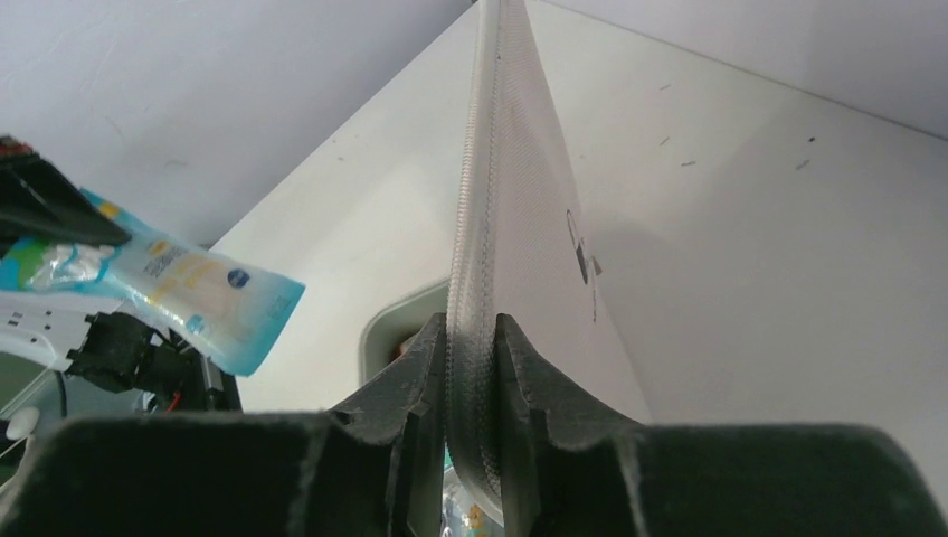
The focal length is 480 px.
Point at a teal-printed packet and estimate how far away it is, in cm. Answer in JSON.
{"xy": [221, 301], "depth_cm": 33.2}
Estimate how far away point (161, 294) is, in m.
0.318
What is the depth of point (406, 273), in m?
0.594
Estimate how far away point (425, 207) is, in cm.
63.7
